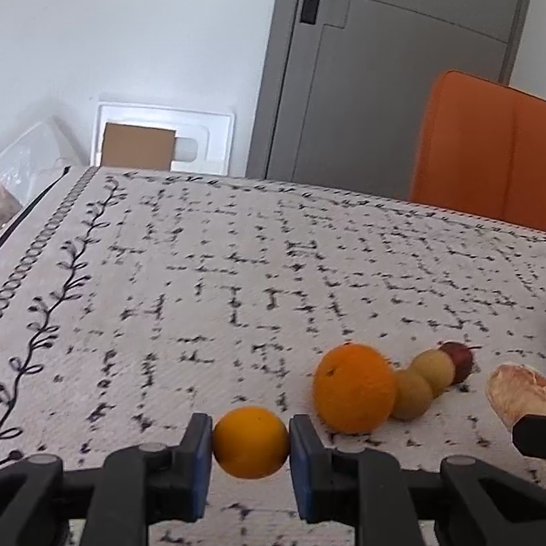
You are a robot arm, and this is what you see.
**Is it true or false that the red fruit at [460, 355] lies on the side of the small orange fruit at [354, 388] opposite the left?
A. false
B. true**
B. true

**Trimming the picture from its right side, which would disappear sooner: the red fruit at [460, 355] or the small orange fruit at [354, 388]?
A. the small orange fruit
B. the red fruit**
B. the red fruit

